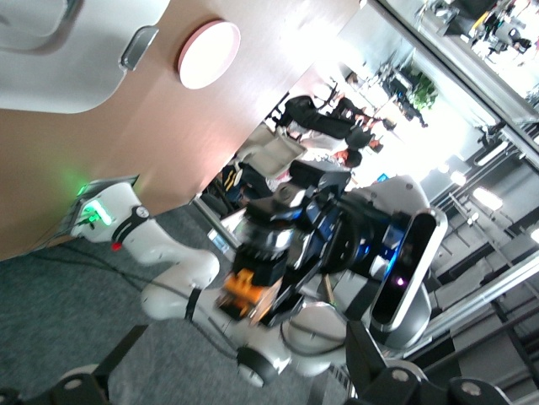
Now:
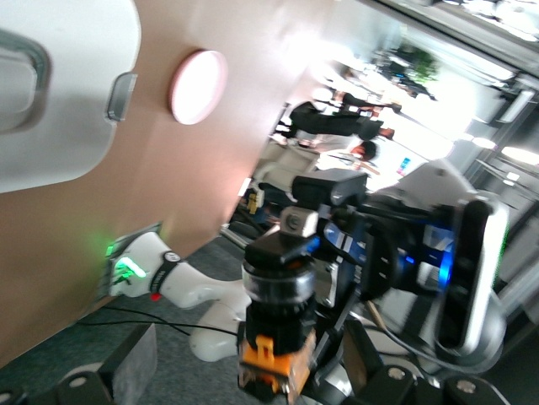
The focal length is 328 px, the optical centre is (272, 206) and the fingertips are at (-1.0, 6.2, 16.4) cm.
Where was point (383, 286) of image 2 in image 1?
[340, 265]
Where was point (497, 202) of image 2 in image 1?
[443, 217]
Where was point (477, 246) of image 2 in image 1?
[421, 250]
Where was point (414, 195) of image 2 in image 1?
[383, 199]
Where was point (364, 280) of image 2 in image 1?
[325, 256]
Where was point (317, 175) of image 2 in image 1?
[310, 163]
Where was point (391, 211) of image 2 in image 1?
[361, 207]
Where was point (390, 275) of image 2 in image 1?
[347, 258]
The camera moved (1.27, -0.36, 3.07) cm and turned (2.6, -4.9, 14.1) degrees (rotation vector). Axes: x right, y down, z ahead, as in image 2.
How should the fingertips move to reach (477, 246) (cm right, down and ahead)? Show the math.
Same point in image 1: (421, 250)
Lens distortion: too large to triangulate
Depth by eye: about 18.6 cm
Right of the camera: about 11.8 cm
Down from the camera: about 2.3 cm
From the fingertips = (right, down, depth) - fingertips = (11.8, 2.3, 18.6) - (-1.0, 6.2, 16.4) = (12.8, -3.9, 2.2) cm
Between the fingers? no
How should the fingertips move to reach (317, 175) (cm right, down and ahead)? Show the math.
Same point in image 1: (310, 163)
Lens distortion: small
Corrected for the turn = (310, 163) rotated by (-2.6, 4.9, -14.1) degrees = (328, 166)
Shift in x = 328 - 317 = 11 px
Pixels from centre = 328 - 272 = 56 px
Depth = (focal length * move right - pixels from centre * move ahead) / shift = (328 * 1.27 - 56 * 3.07) / 11 = (416.56 - 171.92) / 11 = 244.64 / 11 = 22.2 cm
Right of the camera = (x - centre x) * depth / focal length = (317 - 272) * 22.2 / 328 = 3.0 cm
Down from the camera = (y - centre y) * depth / focal length = (175 - 206) * 22.2 / 328 = -2.1 cm
From the fingertips = (right, down, depth) - fingertips = (3.0, -2.1, 22.2) - (-1.0, 6.2, 16.4) = (4.0, -8.3, 5.8) cm
Between the fingers? no
